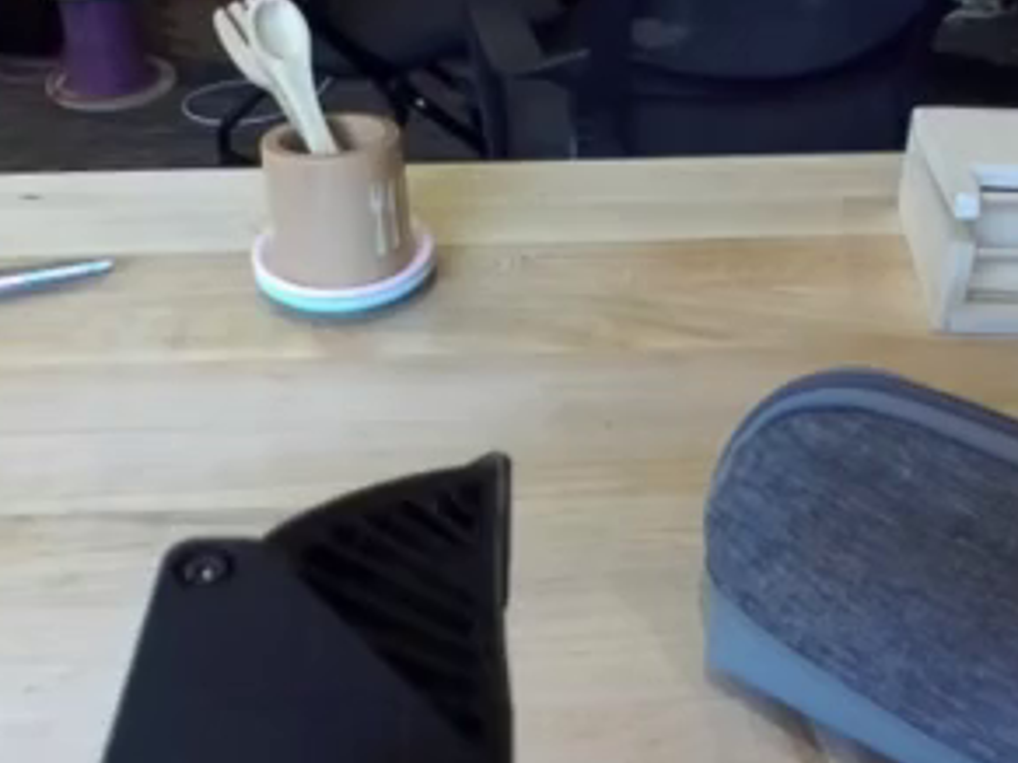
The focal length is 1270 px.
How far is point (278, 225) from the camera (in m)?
0.545
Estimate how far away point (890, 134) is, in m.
1.557
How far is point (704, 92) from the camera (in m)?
1.470
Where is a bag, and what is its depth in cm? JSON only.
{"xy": [928, 617], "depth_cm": 32.7}
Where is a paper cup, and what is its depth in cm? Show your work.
Position in the image: (337, 197)
Edges: (271, 210), (407, 193)
Apparent size = sqrt((407 - 271)^2 + (210 - 193)^2) = 137 px
True size ≈ 5.7 cm
Distance = focal length * true size / apparent size = 1270 * 5.7 / 137 = 52.8 cm
